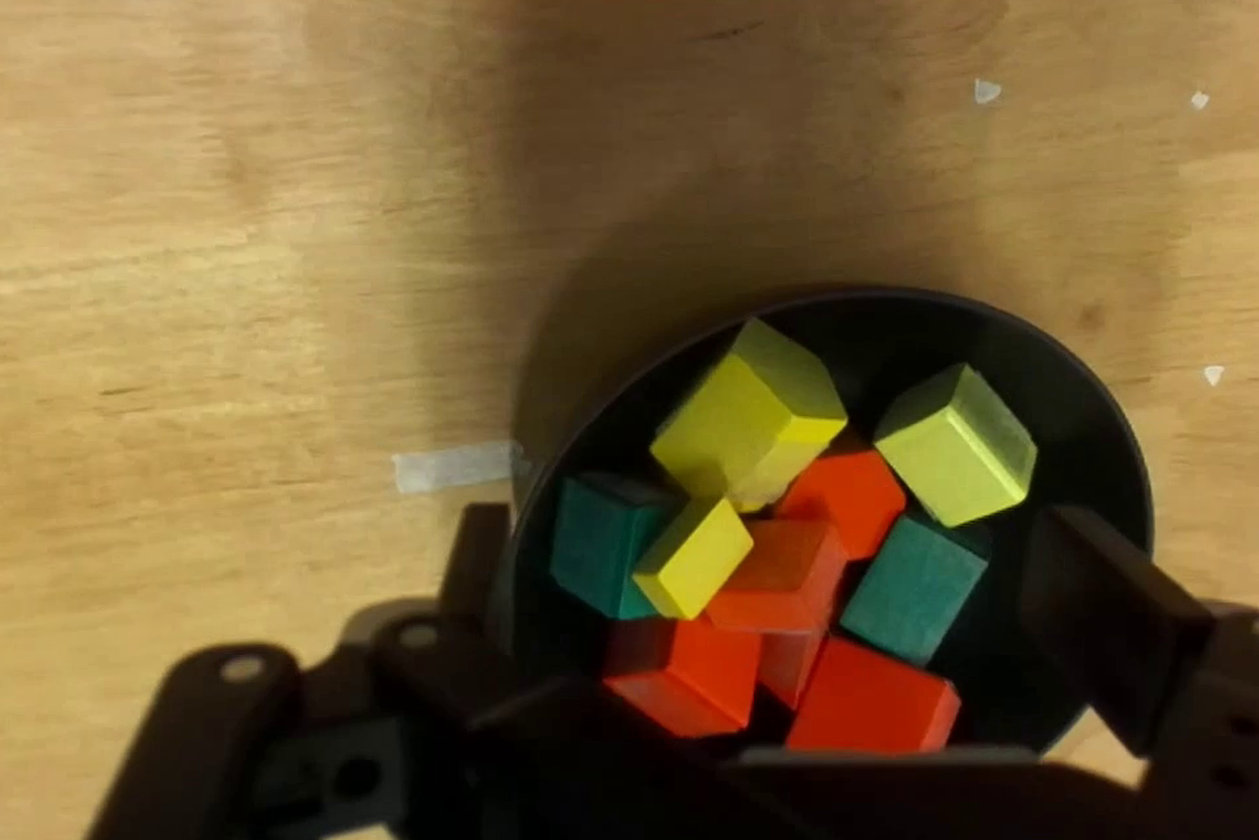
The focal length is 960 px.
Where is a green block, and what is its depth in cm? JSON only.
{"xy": [925, 571], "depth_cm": 27.9}
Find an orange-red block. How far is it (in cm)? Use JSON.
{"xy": [774, 597], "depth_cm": 26.3}
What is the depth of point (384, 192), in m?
0.262
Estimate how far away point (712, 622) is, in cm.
27.5
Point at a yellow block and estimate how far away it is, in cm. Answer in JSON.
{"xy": [691, 558], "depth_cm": 25.1}
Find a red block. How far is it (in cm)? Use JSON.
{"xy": [879, 709], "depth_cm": 28.3}
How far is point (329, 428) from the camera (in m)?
0.288
